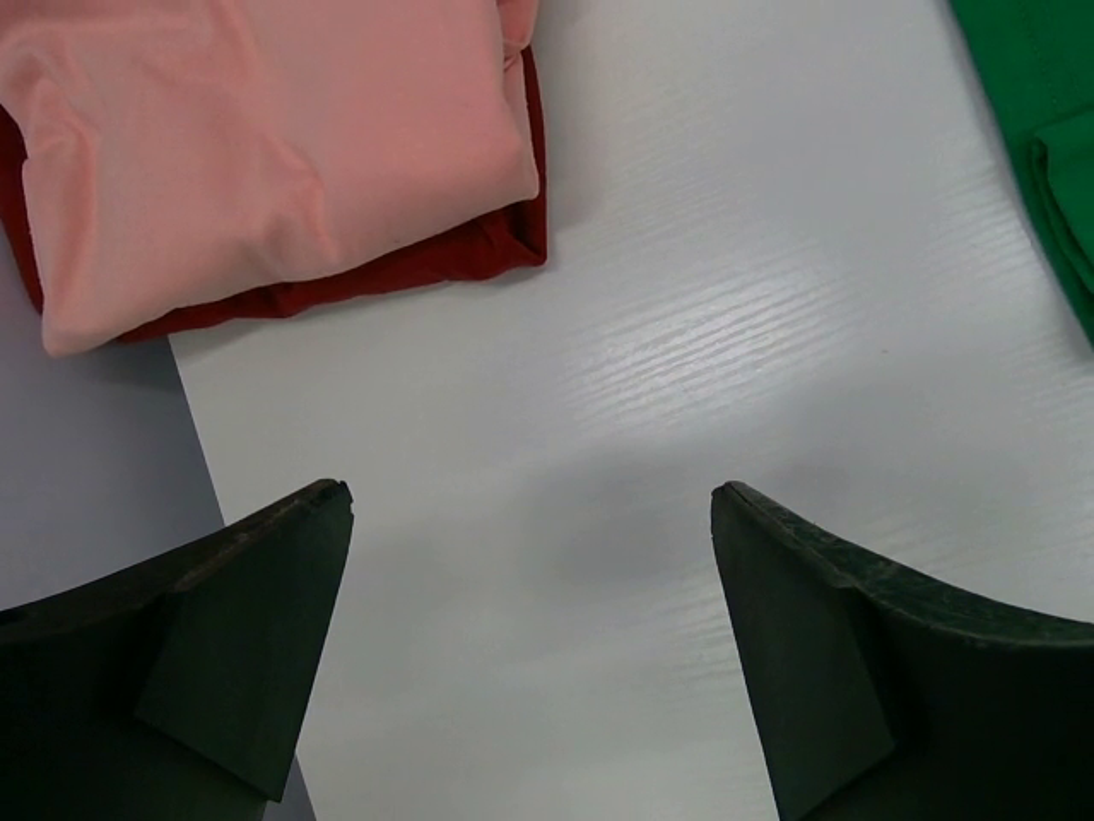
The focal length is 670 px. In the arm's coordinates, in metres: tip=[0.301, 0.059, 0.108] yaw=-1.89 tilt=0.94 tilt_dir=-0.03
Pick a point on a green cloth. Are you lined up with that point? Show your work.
Green cloth: pixel (1031, 47)
Spot straight below the gripper: (635, 463)
Gap right in the picture ≈ 0.118 m
Gap up in the picture ≈ 0.120 m
Picture right, in the arm's axes = (cos(yaw), sin(yaw)) = (cos(-1.89), sin(-1.89)) = (-0.314, -0.949)
Picture up, in the arm's axes = (-sin(yaw), cos(yaw)) = (0.949, -0.314)
Move = gap right × picture right + gap up × picture up = 0.118 × (-0.314, -0.949) + 0.120 × (0.949, -0.314) = (0.077, -0.150) m
Target = tip + move = (0.301, 0.059) + (0.077, -0.150) = (0.378, -0.091) m
Distance to move = √(0.077² + (-0.150)²) = 0.169 m
Lined up (within 0.02 m)? 0.169 ≥ 0.02, so no
